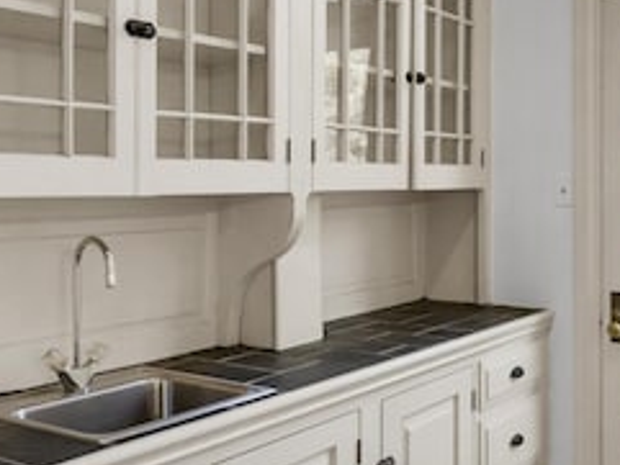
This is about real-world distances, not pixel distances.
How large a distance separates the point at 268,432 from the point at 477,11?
6.08 ft

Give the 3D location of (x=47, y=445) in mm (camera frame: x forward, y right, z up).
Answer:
(1710, -472, -388)

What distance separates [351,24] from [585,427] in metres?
1.67

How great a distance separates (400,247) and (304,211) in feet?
3.23

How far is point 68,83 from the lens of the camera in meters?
1.83

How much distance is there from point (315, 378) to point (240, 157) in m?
0.58

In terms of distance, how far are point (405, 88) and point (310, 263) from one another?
2.15 ft

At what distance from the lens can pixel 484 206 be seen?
10.8ft

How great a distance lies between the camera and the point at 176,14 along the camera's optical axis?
7.29 feet

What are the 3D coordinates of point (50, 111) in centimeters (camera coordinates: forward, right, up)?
(186, -52, 25)

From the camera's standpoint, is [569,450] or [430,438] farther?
[569,450]

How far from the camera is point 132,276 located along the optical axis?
2420mm

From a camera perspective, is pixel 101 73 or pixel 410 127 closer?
pixel 101 73

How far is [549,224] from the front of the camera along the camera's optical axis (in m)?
3.18

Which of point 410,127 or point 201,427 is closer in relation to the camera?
point 201,427

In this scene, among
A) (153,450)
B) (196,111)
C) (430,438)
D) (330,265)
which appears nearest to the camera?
(153,450)

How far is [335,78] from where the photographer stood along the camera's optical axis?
101 inches

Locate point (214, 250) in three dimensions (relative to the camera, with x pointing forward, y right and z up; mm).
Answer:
(2630, -268, -49)

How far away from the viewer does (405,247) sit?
11.1 feet

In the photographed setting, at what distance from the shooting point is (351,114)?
2.61m

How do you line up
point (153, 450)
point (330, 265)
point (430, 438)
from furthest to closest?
1. point (330, 265)
2. point (430, 438)
3. point (153, 450)

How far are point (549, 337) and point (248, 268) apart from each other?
126 centimetres

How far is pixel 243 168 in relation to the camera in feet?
7.37
